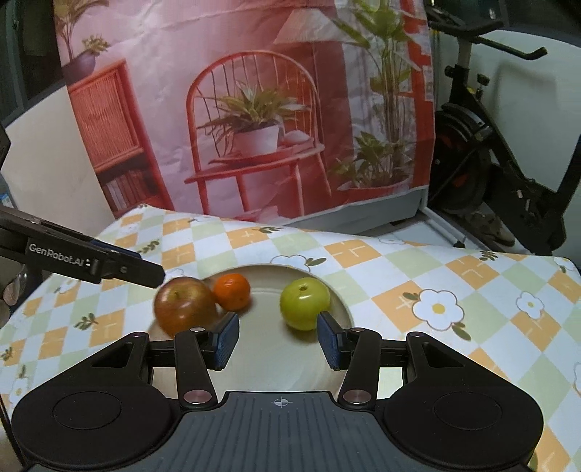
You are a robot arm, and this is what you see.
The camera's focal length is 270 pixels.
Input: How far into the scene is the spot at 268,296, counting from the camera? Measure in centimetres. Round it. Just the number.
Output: 29
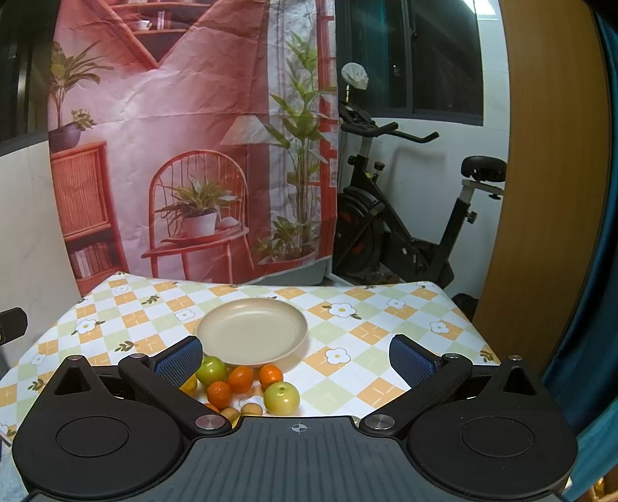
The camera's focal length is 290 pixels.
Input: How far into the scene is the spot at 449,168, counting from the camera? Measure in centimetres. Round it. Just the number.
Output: 126
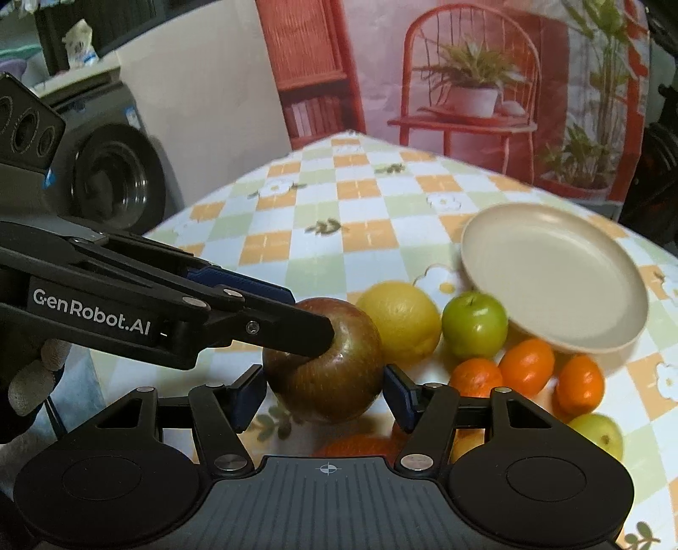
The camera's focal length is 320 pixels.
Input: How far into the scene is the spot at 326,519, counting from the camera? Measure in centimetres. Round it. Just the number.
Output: 4
